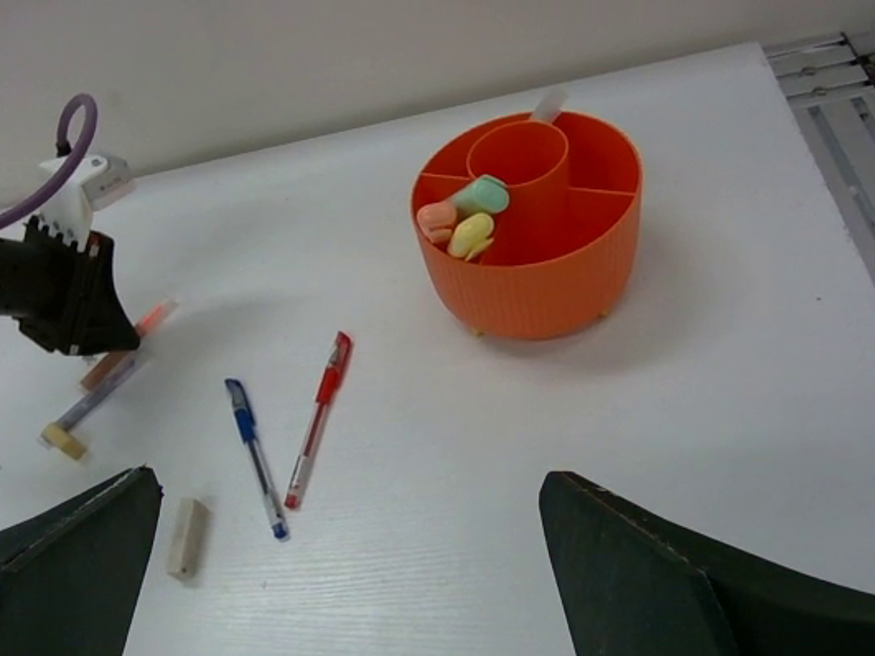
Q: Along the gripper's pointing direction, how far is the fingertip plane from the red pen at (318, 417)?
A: 22.0 cm
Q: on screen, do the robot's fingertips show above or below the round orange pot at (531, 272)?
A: below
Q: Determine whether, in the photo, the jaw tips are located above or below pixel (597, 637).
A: above
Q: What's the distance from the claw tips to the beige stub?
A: 32.4 cm
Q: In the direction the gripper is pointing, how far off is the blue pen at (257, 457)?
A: 19.7 cm
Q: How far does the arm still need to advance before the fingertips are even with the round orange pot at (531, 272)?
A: 22.7 cm
